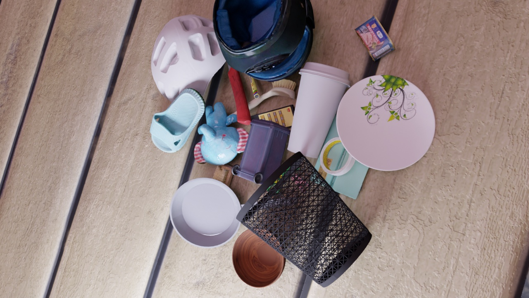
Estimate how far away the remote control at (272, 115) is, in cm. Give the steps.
Edges: (251, 115), (291, 125)
Physical span across the view ~ 11.3 cm
Span in pixels = sqrt((291 - 251)**2 + (125 - 115)**2) = 41 px
Focal length ~ 380 px
Distance from the camera = focal length * physical span / span in pixels = 380 * 11.3 / 41 = 104.7 cm
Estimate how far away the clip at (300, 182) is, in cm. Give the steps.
Edges: (290, 180), (308, 180)
Physical span across the view ~ 4.8 cm
Span in pixels = 308 - 290 = 18 px
Distance from the camera = focal length * physical span / span in pixels = 380 * 4.8 / 18 = 101.3 cm
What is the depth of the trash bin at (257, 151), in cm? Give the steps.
Edges: (274, 122), (250, 181)
Physical span across the view ~ 16.5 cm
Span in pixels = sqrt((274 - 250)**2 + (181 - 122)**2) = 64 px
Distance from the camera = focal length * physical span / span in pixels = 380 * 16.5 / 64 = 98.0 cm
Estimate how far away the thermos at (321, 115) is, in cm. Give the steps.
Edges: (332, 66), (303, 154)
Physical span across the view ~ 23.4 cm
Span in pixels = sqrt((332 - 303)**2 + (154 - 66)**2) = 93 px
Distance from the camera = focal length * physical span / span in pixels = 380 * 23.4 / 93 = 95.6 cm
